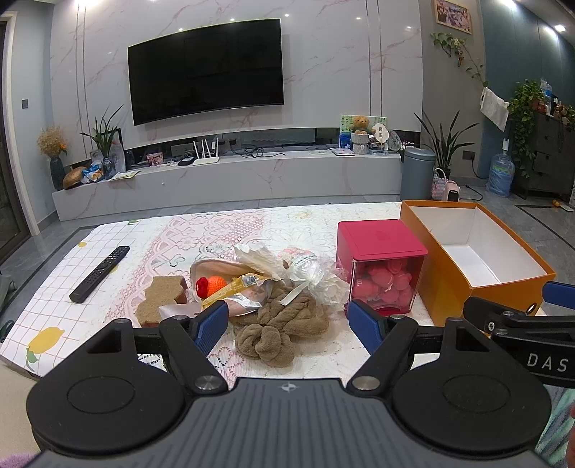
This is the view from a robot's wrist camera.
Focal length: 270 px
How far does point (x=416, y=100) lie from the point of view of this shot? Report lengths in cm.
Its depth is about 183.7cm.
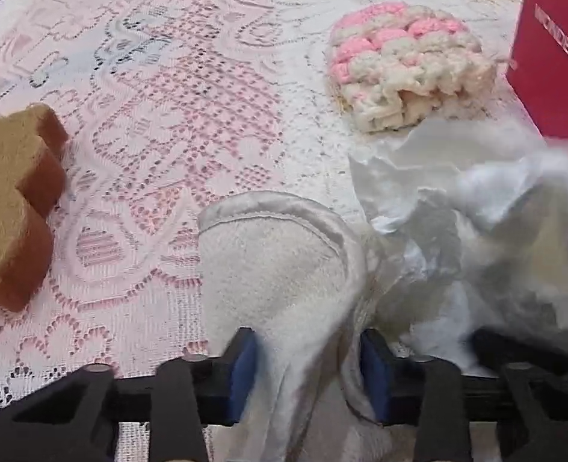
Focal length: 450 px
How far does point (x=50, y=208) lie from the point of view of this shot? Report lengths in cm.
Its depth is about 22.8cm.
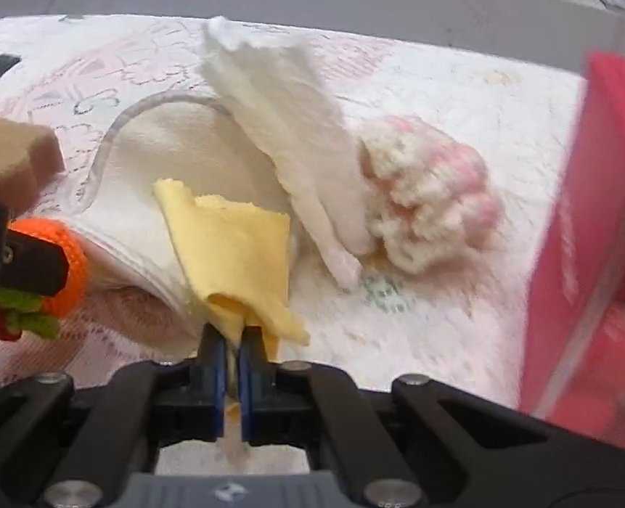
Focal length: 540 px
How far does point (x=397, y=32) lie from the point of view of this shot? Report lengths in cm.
Its depth is about 161.9cm.
